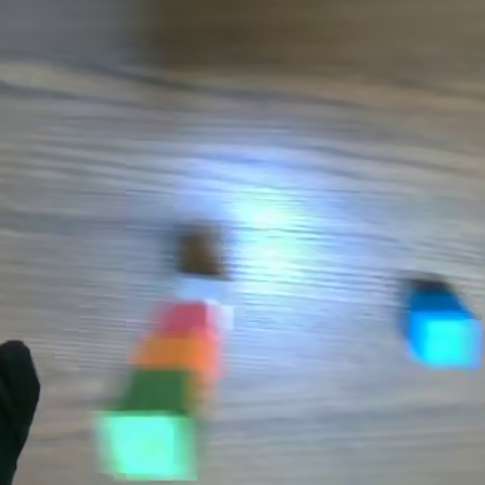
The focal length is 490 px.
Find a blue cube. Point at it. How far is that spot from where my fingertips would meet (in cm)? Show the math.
Where the fingertips would meet: pixel (267, 372), depth ≈ 9.9 cm
Blue cube: pixel (444, 327), depth ≈ 22.8 cm
Forward = object depth - fingertip depth = 22.8 - 9.9 = 12.9 cm
Right of the fingertips ≈ 8.3 cm
Down from the fingertips ≈ 1.8 cm
Straight-line distance = √(forward² + right² + down²) = √(12.9² + 8.3² + 1.8²) = 15.4 cm
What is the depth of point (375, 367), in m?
0.263
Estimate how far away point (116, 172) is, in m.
0.238
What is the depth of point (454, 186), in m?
0.234
